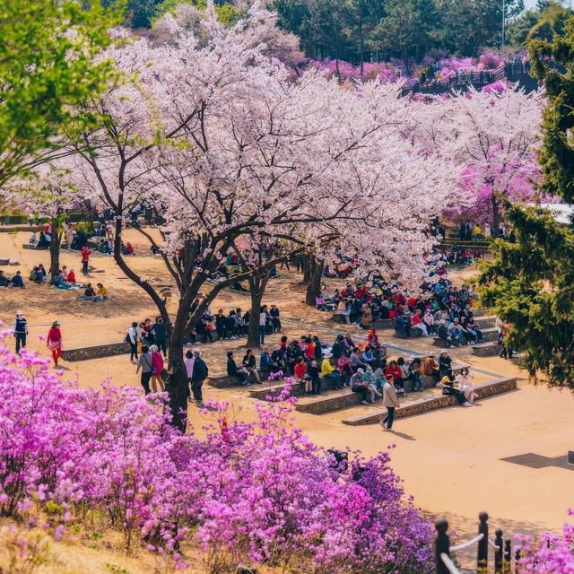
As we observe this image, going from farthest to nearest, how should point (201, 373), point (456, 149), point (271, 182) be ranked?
point (456, 149) > point (201, 373) > point (271, 182)

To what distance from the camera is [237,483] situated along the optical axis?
11.5 metres

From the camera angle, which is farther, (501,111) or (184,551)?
(501,111)

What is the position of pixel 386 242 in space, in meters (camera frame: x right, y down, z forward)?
(1.88, -0.84, 17.47)

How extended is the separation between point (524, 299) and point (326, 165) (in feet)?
14.5

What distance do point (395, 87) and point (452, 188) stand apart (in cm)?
776

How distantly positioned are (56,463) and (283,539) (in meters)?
2.81

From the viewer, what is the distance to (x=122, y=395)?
13.8m

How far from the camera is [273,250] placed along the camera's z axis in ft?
93.9

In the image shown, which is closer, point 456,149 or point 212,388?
point 212,388

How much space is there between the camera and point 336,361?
86.3 ft

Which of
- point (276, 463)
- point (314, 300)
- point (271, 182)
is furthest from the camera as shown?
point (314, 300)

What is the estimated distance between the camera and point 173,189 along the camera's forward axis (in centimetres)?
1977

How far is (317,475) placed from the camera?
12586 millimetres

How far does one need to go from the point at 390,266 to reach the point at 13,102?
1041cm

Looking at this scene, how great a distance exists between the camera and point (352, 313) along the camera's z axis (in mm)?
33688

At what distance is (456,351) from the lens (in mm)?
31281

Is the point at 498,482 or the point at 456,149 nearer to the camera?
the point at 498,482

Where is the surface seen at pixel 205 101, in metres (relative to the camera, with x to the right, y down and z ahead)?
(-1.52, -3.47, 17.28)

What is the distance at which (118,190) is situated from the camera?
17578 mm

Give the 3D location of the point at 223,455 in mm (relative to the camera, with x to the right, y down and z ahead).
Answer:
(-877, 2334, 12781)

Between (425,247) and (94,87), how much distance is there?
40.5 feet

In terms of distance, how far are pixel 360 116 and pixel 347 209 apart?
9758 millimetres
